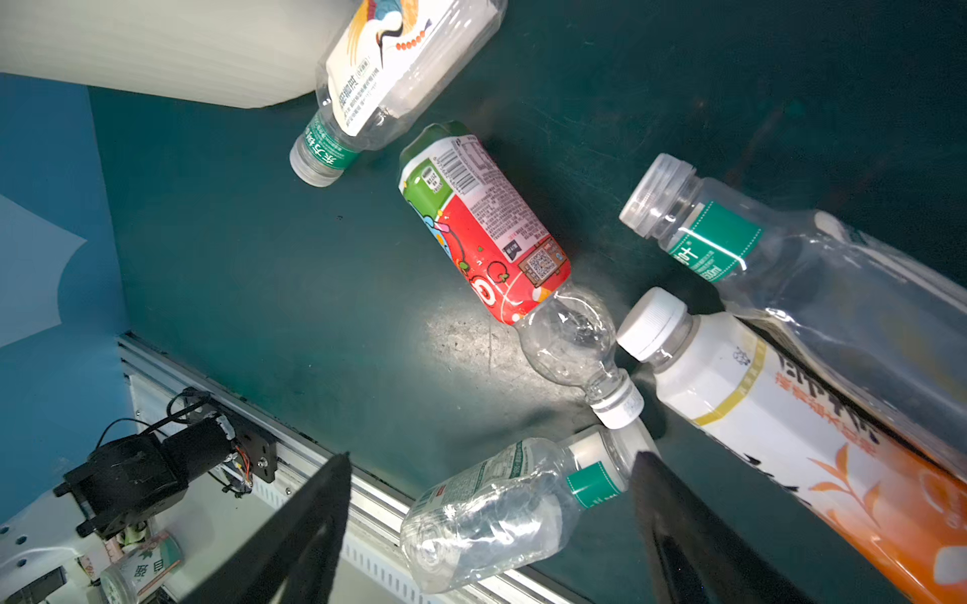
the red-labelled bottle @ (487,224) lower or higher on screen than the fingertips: Higher.
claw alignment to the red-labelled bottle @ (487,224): 0.1 inches to the right and 1.2 inches up.
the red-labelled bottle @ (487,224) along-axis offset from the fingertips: 5.2 inches.
